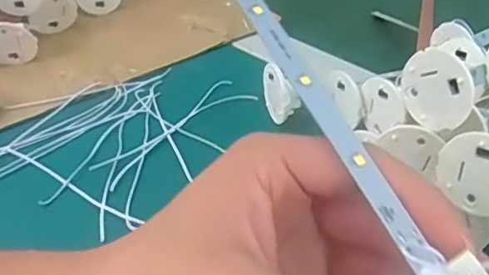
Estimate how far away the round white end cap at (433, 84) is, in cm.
26.2
